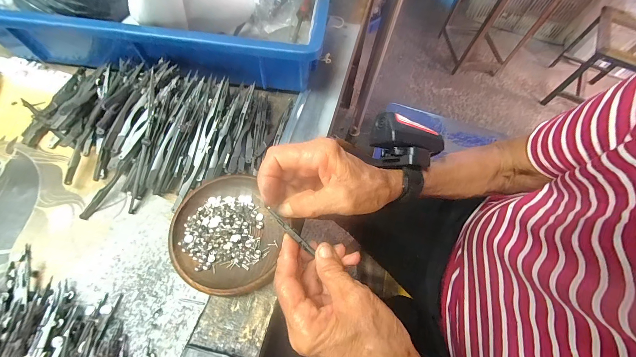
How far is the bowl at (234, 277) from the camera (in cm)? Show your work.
Opposite edges: (226, 175), (226, 296)
Actual span ≈ 12.0 cm
Span in pixels = 296 − 175 = 121 px
Focal length ≈ 270 px
Distance = focal length × actual span / span in pixels = 270 × 12.0 / 121 = 26.8 cm
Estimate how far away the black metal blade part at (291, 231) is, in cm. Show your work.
Opposite edges: (266, 208), (314, 254)
Actual span ≈ 5.6 cm
Span in pixels = √((314 − 266)² + (254 − 208)²) = 66 px
Distance = focal length × actual span / span in pixels = 270 × 5.6 / 66 = 22.9 cm
